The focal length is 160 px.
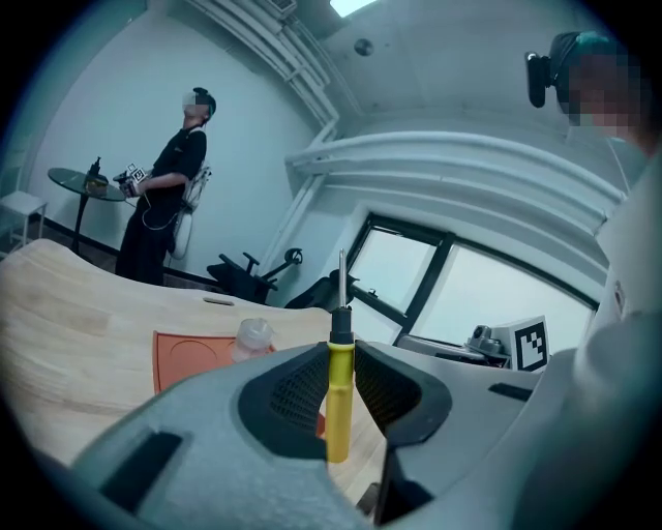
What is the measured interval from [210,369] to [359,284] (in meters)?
1.54

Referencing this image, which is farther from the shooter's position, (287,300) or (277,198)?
(277,198)

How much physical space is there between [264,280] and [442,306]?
5.095 ft

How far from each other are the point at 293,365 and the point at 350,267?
169.2 centimetres

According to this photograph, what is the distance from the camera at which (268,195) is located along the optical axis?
1.86 metres

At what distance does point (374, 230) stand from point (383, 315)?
3.070 feet

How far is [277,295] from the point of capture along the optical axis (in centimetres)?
183.0

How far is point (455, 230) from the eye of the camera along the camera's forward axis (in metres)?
1.13

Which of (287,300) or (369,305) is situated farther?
(287,300)

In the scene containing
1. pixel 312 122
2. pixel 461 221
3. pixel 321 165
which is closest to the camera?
pixel 461 221

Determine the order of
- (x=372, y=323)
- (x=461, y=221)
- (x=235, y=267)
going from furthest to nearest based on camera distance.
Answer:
(x=372, y=323)
(x=235, y=267)
(x=461, y=221)

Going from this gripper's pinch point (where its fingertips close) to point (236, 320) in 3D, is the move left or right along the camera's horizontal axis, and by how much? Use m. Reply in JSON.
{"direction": "left", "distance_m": 0.337}

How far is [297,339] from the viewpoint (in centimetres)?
55.3

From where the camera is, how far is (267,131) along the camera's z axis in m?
1.49

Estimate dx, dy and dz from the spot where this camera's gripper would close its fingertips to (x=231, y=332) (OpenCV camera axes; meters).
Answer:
(-0.311, 0.144, 0.275)

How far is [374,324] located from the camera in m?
1.42

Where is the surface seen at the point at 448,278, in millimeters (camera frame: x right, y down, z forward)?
(978, 122, 1186)

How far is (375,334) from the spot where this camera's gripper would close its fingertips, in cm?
146.2

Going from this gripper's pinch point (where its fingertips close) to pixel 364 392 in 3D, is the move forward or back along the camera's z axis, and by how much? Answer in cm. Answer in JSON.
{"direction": "back", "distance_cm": 2.8}

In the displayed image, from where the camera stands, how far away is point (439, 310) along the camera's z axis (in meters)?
1.16

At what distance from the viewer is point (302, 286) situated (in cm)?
165.6

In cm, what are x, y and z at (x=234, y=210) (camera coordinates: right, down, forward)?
(-120.9, -65.0, 162.5)

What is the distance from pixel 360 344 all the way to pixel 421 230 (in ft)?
5.19

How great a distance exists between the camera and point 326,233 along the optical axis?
5.602 ft

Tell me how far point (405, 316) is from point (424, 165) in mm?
1215

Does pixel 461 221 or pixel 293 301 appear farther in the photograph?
pixel 293 301

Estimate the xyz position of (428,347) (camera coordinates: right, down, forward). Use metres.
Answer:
(0.104, 0.092, 0.149)
